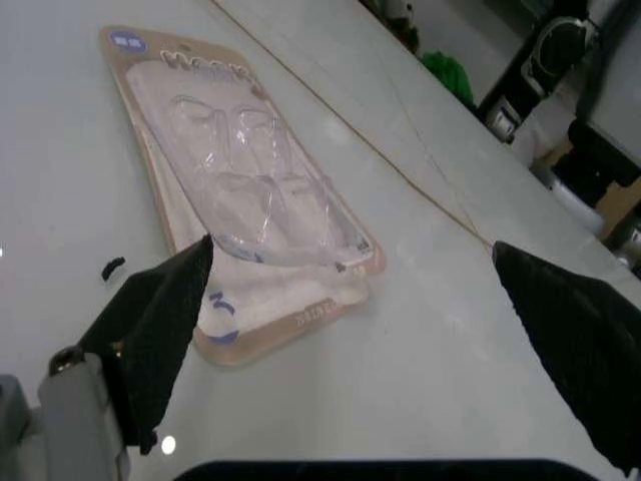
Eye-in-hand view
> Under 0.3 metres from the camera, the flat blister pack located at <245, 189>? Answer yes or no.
Yes.
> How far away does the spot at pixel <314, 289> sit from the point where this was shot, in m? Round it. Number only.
0.17
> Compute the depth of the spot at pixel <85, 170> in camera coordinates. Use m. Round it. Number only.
0.14
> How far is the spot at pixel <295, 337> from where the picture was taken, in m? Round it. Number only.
0.15
